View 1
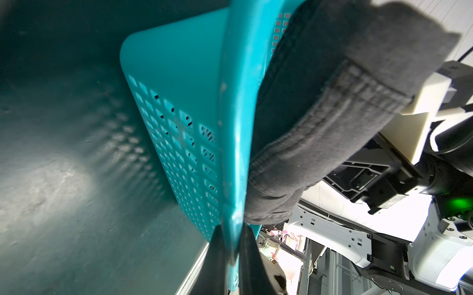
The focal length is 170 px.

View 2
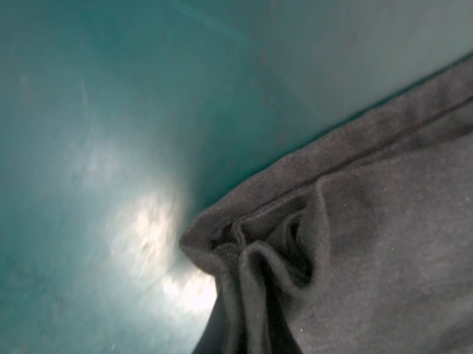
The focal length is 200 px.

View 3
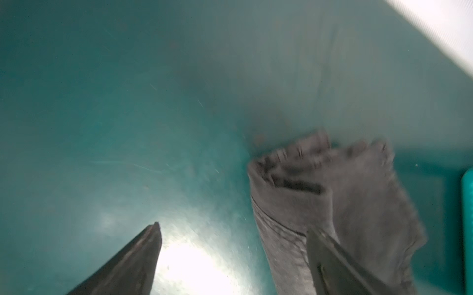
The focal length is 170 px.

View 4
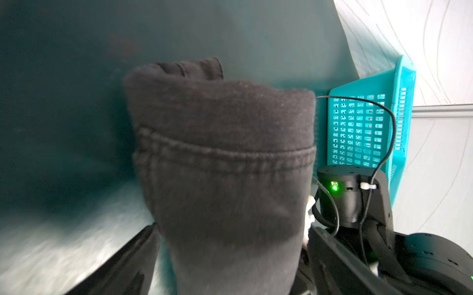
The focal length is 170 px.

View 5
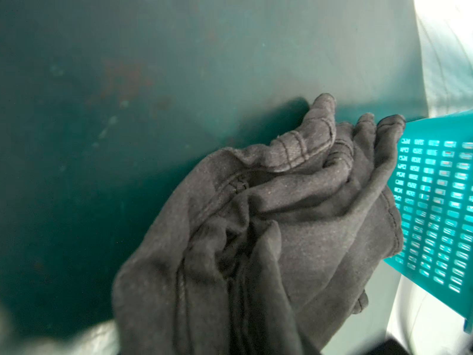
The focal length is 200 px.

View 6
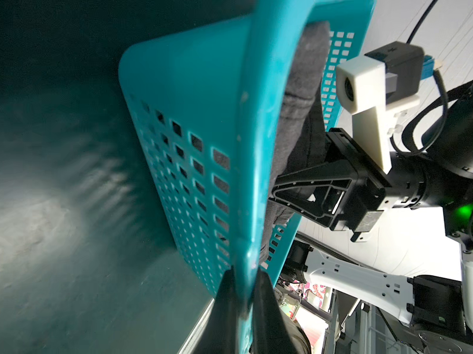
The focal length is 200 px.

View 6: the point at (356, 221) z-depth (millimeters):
175
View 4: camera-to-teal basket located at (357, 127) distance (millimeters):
289
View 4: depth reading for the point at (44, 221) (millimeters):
91
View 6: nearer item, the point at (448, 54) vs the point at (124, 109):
point at (124, 109)
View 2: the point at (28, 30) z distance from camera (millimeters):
76
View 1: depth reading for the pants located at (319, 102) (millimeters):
58
